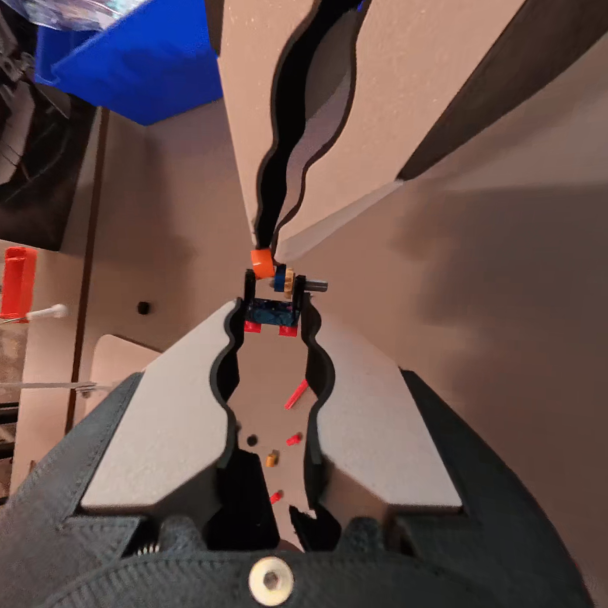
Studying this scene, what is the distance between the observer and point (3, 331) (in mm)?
2512

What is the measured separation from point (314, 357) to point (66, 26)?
0.359 meters

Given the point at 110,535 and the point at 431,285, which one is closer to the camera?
the point at 110,535

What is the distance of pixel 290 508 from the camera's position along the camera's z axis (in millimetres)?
229

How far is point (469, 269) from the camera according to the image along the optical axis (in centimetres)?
20.6

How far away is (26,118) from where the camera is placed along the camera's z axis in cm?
40.3

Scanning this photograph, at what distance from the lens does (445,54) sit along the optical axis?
0.256 ft

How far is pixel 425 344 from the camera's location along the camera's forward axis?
21.1cm

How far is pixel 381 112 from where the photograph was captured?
0.293 ft

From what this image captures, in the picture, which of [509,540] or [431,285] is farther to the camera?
[431,285]

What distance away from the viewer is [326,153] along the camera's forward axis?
0.101 metres

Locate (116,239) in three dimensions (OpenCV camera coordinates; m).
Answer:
(-0.220, -0.073, 0.402)

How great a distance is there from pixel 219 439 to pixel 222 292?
0.240 metres

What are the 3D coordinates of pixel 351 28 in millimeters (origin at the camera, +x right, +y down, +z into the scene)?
(14, -83, 119)

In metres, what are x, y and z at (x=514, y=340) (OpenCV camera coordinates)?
(0.107, 0.020, 0.189)

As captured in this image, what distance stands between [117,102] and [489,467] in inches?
16.16

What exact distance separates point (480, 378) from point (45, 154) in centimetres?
52.5

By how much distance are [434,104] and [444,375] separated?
0.155 m

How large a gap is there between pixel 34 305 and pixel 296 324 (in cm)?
54.1

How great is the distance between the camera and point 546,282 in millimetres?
187
